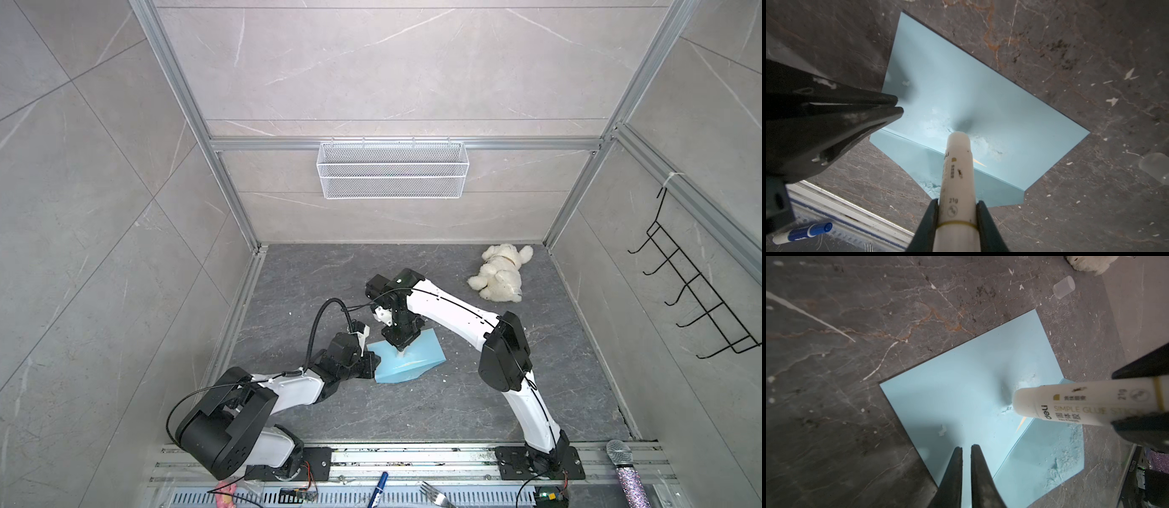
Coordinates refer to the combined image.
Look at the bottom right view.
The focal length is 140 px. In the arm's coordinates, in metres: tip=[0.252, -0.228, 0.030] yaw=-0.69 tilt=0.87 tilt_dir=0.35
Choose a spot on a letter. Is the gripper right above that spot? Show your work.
Letter: at (1020, 425)
Spot straight below the gripper: (953, 450)
Error right in the picture: about 0.080 m
Error up in the picture: about 0.014 m
Picture right, in the arm's axes = (cos(yaw), sin(yaw)) = (cos(-0.69), sin(-0.69)) = (0.771, -0.637)
Picture up, in the arm's axes = (-sin(yaw), cos(yaw)) = (0.637, 0.771)
Move = error right * picture right + error up * picture up = 0.080 * (0.771, -0.637) + 0.014 * (0.637, 0.771) = (0.071, -0.040) m
New position = tip + move = (0.252, -0.228) + (0.071, -0.040) = (0.323, -0.268) m
Distance to move = sqrt(0.071^2 + (-0.040)^2) = 0.081 m
Lined up (within 0.02 m)? 0.081 >= 0.02, so no
